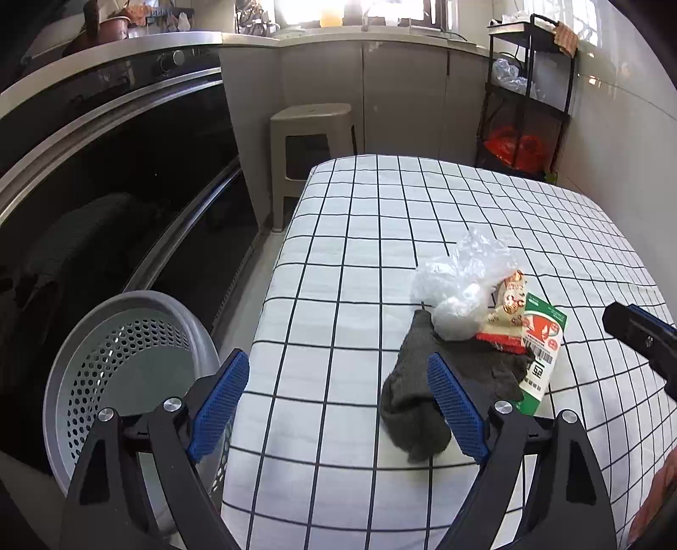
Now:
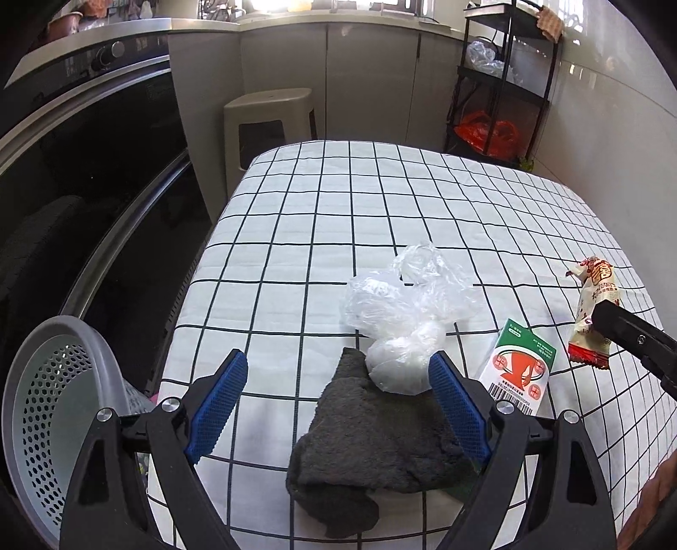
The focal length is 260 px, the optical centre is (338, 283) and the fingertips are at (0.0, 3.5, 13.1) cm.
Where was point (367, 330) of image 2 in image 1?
[431, 299]
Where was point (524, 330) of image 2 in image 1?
[542, 302]
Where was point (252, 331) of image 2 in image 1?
[340, 301]
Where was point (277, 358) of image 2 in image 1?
[362, 320]
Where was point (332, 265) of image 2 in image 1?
[398, 254]
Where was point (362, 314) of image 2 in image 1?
[426, 288]
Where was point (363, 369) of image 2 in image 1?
[430, 324]
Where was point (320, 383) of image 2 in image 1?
[397, 338]
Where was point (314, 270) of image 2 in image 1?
[384, 258]
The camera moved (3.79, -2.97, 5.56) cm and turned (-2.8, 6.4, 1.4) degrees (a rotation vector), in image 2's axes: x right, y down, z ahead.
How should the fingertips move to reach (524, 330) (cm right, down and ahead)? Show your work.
Match in image 1: (542, 302)
Lens distortion: too large to triangulate
Estimated depth ≈ 15.1 cm
Right of the camera ≈ 13.5 cm
Down from the camera ≈ 3.5 cm
Offset = (right, down, depth) - fingertips = (13.5, 3.5, 15.1) - (0.0, 3.5, 13.1) = (13.5, 0.0, 2.0) cm
Between the fingers? no
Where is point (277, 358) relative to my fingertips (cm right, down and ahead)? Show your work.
Match in image 1: (362, 320)
Lens distortion: small
Without the rotation = (362, 320) rotated by (2.8, -6.4, -1.4) degrees = (334, 307)
Disparity in x = 334 - 277 = 57 px
Pixels from centre = 334 - 338 = -4 px
Depth = (focal length * move right - pixels from centre * move ahead) / disparity = (260 * 3.79 - (-4) * 5.56) / 57 = (985.4 - (-22.24)) / 57 = 1007.64 / 57 = 17.7 cm
Right of the camera ≈ -4.4 cm
Down from the camera ≈ 5.4 cm
Offset = (right, down, depth) - fingertips = (-4.4, 5.4, 17.7) - (0.0, 3.5, 13.1) = (-4.4, 1.9, 4.6) cm
Between the fingers? no
